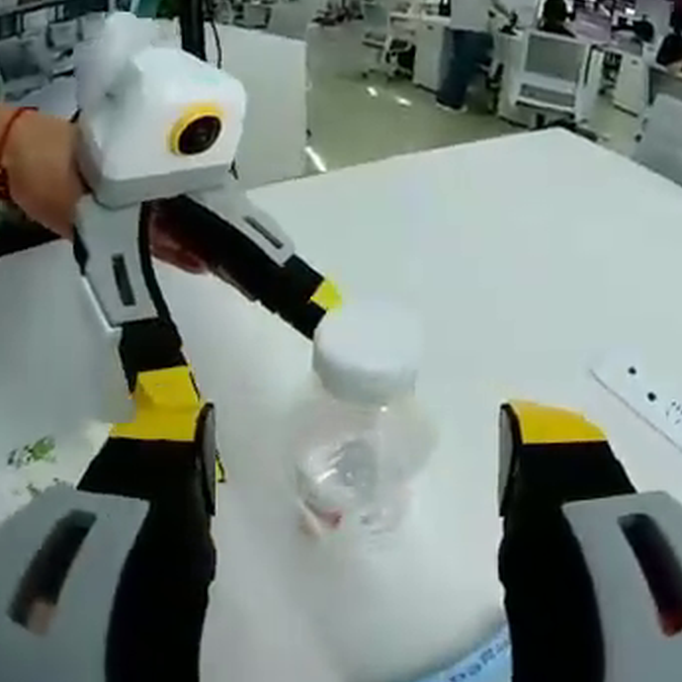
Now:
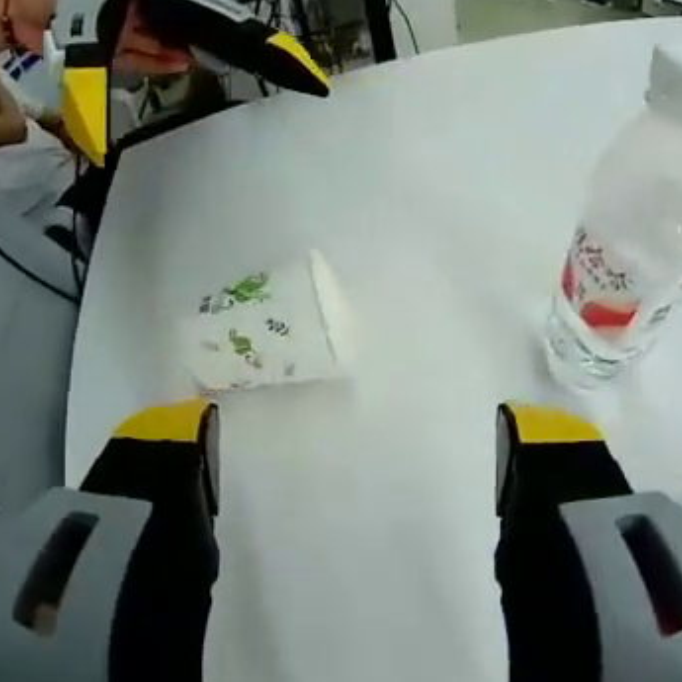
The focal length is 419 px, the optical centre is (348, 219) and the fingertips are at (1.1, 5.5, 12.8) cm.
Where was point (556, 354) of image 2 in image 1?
[323, 521]
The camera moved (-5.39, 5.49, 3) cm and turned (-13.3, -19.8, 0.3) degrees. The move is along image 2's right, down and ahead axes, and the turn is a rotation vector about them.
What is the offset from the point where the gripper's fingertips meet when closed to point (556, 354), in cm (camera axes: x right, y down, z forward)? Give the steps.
Same point in image 1: (323, 521)
Lens distortion: too large to triangulate
Estimated depth ≈ 18.6 cm
Right of the camera ≈ 10.6 cm
Down from the camera ≈ 6.9 cm
Offset = (right, down, depth) - fingertips = (10.6, 6.9, 18.6) - (1.1, 5.5, 12.8) = (9.5, 1.4, 5.8) cm
Would the fingertips close on that exact spot? no
